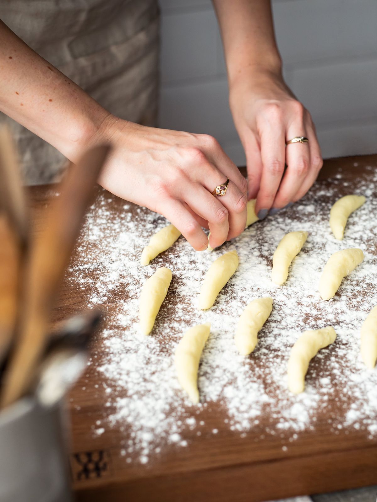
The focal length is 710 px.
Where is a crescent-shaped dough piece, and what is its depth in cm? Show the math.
Location: (191, 358)
Edge pixels: (190, 398), (196, 326)
Size in pixels = √((196 − 190)² + (398 − 326)²) = 72 px
True size ≈ 5.3 cm
Depth = focal length × true size / size in pixels = 710 × 5.3 / 72 = 52.3 cm
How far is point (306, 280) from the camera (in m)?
0.608
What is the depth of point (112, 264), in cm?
63.3
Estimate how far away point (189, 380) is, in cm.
50.5
